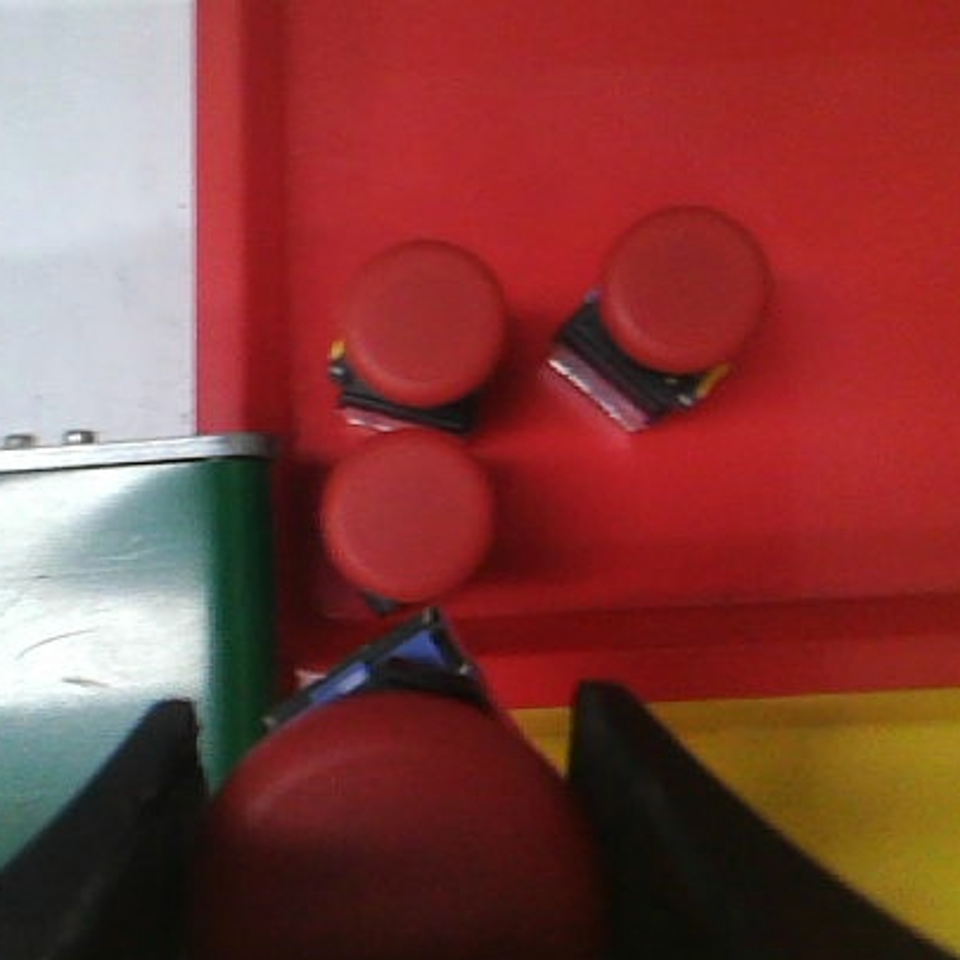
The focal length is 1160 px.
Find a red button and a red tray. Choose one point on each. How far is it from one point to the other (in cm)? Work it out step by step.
Red button: at (686, 278), depth: about 25.8 cm
Red tray: at (901, 503), depth: about 32.5 cm
Offset in the image plane: about 9.3 cm
Depth offset = 32.5 - 25.8 = 6.7 cm
Distance = sqrt(offset in the image plane^2 + depth offset^2) = sqrt(9.3^2 + 6.7^2) = 11.5 cm
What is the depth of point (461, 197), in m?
0.339
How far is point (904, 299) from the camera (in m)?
0.335
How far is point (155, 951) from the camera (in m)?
0.089
